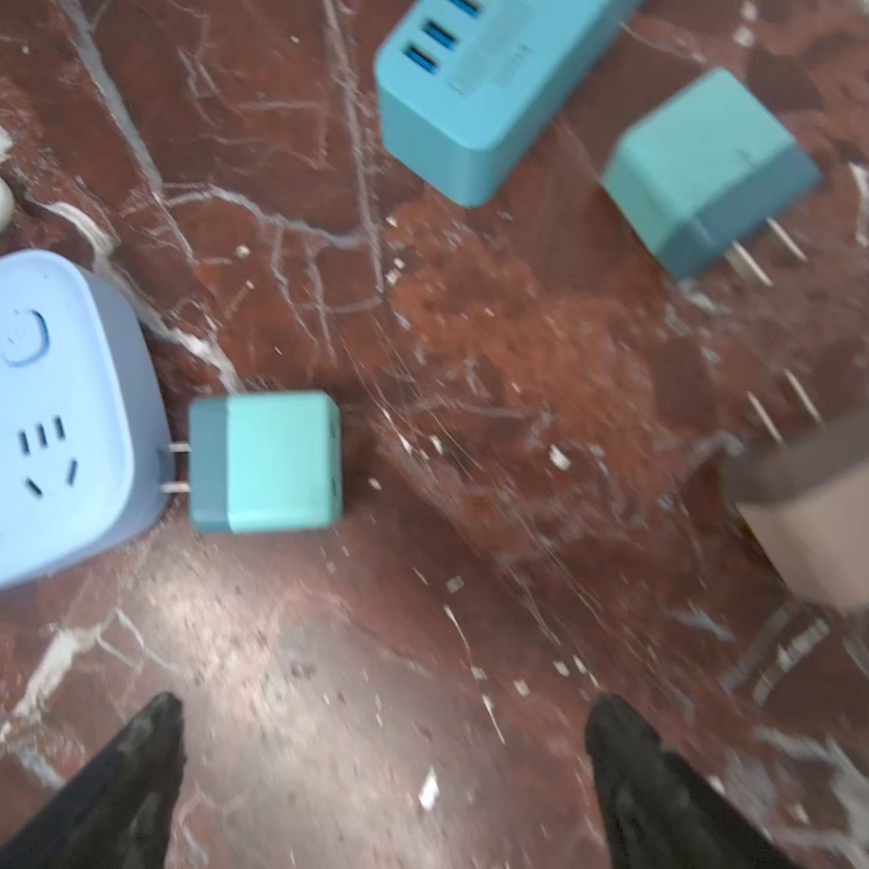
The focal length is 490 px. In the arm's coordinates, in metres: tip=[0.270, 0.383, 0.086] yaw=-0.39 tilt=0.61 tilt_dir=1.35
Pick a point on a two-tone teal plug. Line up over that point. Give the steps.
Two-tone teal plug: pixel (711, 166)
Spot straight below the gripper: (399, 621)
Error right in the image: about 0.098 m
Error up in the image: about 0.132 m
Image right, in the arm's axes = (cos(yaw), sin(yaw)) = (cos(-0.39), sin(-0.39)) = (0.925, -0.380)
Image up, in the arm's axes = (-sin(yaw), cos(yaw)) = (0.380, 0.925)
Move = error right * image right + error up * image up = 0.098 * (0.925, -0.380) + 0.132 * (0.380, 0.925) = (0.141, 0.085) m
New position = tip + move = (0.270, 0.383) + (0.141, 0.085) = (0.411, 0.468) m
Length of the move = sqrt(0.141^2 + 0.085^2) = 0.165 m
Lined up to begin with (within 0.02 m)? 0.165 >= 0.02, so no
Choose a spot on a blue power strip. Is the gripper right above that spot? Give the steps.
Blue power strip: pixel (482, 63)
Spot straight below the gripper: (399, 621)
Error right in the image: about 0.031 m
Error up in the image: about 0.167 m
Image right, in the arm's axes = (cos(yaw), sin(yaw)) = (cos(-0.39), sin(-0.39)) = (0.925, -0.380)
Image up, in the arm's axes = (-sin(yaw), cos(yaw)) = (0.380, 0.925)
Move = error right * image right + error up * image up = 0.031 * (0.925, -0.380) + 0.167 * (0.380, 0.925) = (0.092, 0.143) m
New position = tip + move = (0.270, 0.383) + (0.092, 0.143) = (0.362, 0.526) m
Length of the move = sqrt(0.092^2 + 0.143^2) = 0.170 m
Lined up (within 0.02 m)? 0.170 >= 0.02, so no
